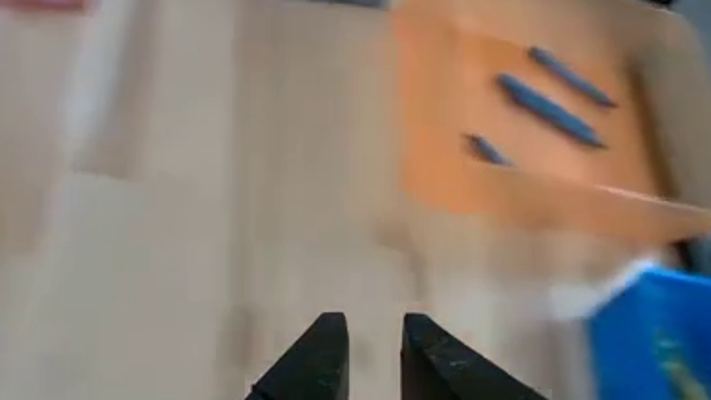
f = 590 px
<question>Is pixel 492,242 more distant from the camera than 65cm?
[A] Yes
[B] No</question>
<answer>B</answer>
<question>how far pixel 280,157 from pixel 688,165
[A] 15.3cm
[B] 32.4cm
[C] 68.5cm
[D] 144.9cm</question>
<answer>B</answer>
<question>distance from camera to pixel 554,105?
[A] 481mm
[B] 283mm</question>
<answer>A</answer>
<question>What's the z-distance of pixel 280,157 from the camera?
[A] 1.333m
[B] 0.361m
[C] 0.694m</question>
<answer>B</answer>
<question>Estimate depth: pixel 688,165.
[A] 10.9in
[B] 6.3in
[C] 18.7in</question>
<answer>C</answer>
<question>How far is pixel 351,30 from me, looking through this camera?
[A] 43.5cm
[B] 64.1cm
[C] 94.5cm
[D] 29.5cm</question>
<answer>A</answer>
